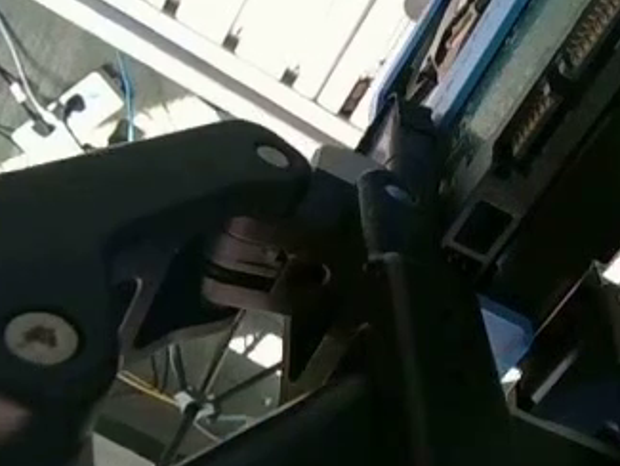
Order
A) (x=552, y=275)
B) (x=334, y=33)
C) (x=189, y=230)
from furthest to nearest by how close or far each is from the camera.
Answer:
(x=334, y=33)
(x=552, y=275)
(x=189, y=230)

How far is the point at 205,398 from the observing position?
1.30 m

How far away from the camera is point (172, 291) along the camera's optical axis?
10.5 cm

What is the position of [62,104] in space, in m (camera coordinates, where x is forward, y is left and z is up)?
(1.464, 0.447, 0.236)

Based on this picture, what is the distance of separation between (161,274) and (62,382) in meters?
0.03

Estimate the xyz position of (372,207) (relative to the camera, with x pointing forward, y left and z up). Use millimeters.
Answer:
(111, -9, 4)

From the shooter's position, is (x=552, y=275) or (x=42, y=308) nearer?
(x=42, y=308)

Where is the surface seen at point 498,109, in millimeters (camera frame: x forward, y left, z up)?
(122, -31, 20)

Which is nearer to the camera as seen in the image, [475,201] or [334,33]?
[475,201]

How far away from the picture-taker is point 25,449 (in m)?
0.07

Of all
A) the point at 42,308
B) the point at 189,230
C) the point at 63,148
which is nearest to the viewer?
the point at 42,308

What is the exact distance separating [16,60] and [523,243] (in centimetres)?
148.5

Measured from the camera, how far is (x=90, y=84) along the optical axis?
1435 mm

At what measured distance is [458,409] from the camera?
77 mm

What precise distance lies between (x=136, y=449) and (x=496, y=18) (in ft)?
6.08

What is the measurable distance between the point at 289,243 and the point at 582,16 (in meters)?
0.05

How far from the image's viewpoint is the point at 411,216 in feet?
0.37

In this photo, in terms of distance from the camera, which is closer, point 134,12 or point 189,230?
point 189,230

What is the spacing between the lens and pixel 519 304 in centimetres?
12.3

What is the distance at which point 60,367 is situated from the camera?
2.75 inches

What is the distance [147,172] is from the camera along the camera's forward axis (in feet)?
0.32

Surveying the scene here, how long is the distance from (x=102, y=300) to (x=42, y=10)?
145.3 centimetres
